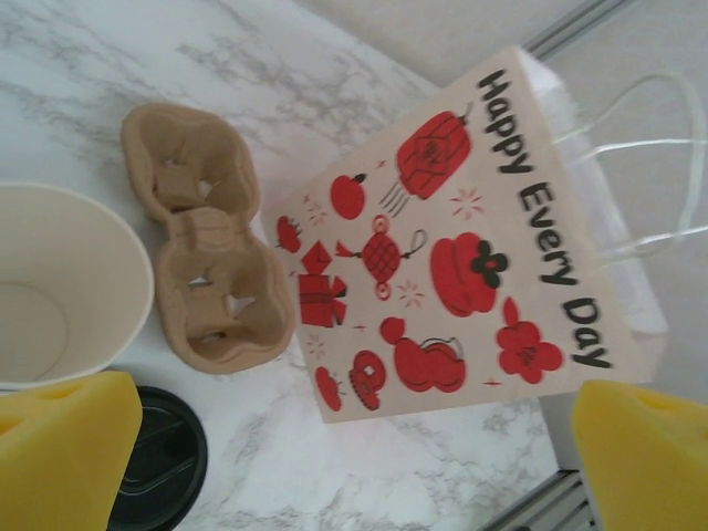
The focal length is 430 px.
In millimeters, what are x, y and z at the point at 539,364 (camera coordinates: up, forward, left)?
(-62, 266, -115)

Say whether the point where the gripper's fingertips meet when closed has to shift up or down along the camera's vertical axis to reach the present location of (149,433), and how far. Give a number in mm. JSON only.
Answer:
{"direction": "down", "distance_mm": 70}

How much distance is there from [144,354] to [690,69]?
32.11 inches

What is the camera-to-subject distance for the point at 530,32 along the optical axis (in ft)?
2.529

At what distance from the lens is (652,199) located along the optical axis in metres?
0.664

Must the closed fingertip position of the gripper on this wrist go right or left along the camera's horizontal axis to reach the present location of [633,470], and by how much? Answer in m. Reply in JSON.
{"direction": "right", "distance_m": 0.048}

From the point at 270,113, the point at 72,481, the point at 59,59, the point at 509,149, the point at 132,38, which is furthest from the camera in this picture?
the point at 270,113

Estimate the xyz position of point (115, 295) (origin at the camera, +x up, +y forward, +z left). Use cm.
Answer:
(-1.7, 22.0, 12.1)

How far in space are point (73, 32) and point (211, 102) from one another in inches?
4.82

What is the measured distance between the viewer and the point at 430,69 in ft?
2.662

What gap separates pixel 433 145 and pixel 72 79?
0.290 metres

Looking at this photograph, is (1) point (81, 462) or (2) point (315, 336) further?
(2) point (315, 336)

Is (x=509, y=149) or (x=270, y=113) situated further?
(x=270, y=113)

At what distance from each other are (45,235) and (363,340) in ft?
0.750

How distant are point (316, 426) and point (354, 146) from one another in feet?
1.173

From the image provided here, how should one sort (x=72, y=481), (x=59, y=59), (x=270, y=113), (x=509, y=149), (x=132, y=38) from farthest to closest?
(x=270, y=113), (x=132, y=38), (x=59, y=59), (x=509, y=149), (x=72, y=481)

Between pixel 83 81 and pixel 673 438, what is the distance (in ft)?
1.396

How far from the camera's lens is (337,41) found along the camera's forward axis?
0.638 meters

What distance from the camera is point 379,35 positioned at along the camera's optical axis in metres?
0.712

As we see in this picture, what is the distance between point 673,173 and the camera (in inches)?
25.51

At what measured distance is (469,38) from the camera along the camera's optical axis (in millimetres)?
755

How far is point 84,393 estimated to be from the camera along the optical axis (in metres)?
0.079

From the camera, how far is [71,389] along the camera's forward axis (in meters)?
0.081

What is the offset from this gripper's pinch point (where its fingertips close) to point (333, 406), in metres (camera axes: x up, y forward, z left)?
(-0.098, 0.293, 0.018)

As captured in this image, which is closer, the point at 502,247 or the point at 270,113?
the point at 502,247

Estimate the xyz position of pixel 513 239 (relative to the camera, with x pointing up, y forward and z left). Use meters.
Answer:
(0.015, 0.265, -0.099)

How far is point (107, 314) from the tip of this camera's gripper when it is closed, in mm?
184
